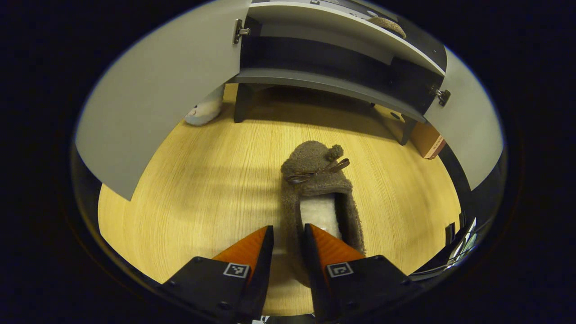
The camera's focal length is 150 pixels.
Q1. How far from the camera would you say the spot at 359,257 is?
A1. About 2.7 in

Q2. Looking at this photo, what's the depth of the spot at 250,267?
A2. About 2.5 in

Q3. In terms of distance to the camera, which is greater: the spot at 326,262 or the spot at 316,244?
A3. The spot at 316,244

Q4. i need the depth for the spot at 339,255
A4. About 3.0 in

Q5. what is distance of the spot at 343,265 to the camera
A5. About 2.3 in

Q6. How long would a straight line from the spot at 250,267 to the spot at 359,257 be?
A6. About 2.8 in

Q7. Report the point-to-point distance between the spot at 339,255 and the spot at 316,244.
A7. About 1.0 in

